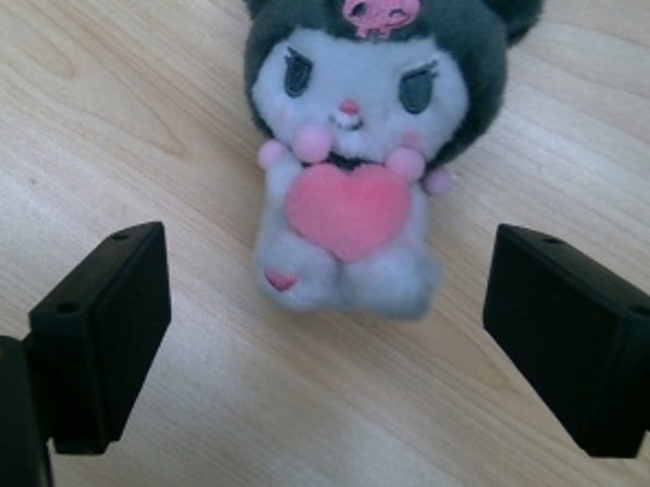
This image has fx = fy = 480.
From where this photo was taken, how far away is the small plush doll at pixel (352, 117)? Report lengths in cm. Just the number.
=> 12.2
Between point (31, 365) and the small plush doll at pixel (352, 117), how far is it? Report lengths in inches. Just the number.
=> 3.5
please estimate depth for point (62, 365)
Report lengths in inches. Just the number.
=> 2.6
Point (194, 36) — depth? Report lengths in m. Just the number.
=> 0.162
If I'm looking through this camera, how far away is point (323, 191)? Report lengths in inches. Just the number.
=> 4.7
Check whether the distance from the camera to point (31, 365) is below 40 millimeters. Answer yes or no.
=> No.
